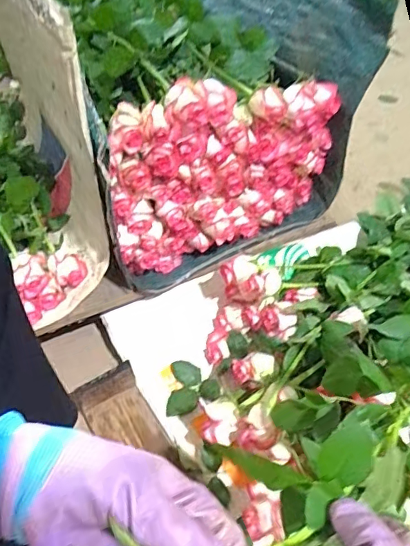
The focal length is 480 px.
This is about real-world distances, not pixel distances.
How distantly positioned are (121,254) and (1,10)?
1.618 ft

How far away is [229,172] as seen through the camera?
657 mm

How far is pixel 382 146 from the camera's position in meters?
1.18

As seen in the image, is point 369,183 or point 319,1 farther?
point 369,183

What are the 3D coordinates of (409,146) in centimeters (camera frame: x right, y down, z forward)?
(49.8, -30.7, 117.9)

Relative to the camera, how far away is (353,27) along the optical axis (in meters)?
0.71

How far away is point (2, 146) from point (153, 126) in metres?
0.42

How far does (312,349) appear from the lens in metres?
0.65

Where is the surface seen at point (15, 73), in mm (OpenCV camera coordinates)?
(-397, -417, 980)

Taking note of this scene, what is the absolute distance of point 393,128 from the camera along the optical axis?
4.081ft

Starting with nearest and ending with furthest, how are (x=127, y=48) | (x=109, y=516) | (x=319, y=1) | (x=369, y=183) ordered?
(x=109, y=516) < (x=127, y=48) < (x=319, y=1) < (x=369, y=183)

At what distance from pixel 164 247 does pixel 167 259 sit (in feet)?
0.09

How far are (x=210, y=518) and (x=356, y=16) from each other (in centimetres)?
70.7

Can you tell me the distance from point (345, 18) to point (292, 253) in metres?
0.36

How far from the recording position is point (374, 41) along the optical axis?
67.6cm

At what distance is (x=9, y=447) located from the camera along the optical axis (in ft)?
0.87

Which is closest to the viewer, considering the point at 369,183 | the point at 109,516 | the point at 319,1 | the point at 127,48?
the point at 109,516

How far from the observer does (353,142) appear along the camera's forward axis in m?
1.18

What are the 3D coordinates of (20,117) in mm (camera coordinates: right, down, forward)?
(-393, -331, 999)

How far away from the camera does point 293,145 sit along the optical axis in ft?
2.33

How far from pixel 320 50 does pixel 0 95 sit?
0.77 metres

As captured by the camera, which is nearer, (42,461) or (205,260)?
(42,461)
